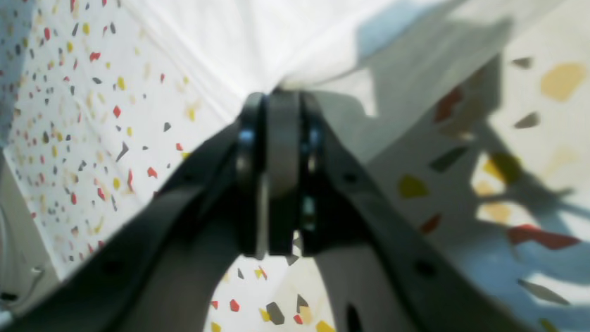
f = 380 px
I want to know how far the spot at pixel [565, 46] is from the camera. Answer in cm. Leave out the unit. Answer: 13.4
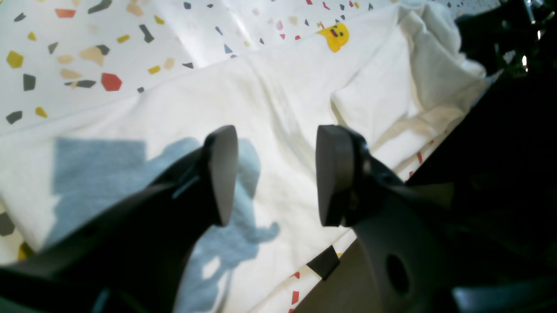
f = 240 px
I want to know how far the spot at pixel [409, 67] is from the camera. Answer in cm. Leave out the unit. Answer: 31.7
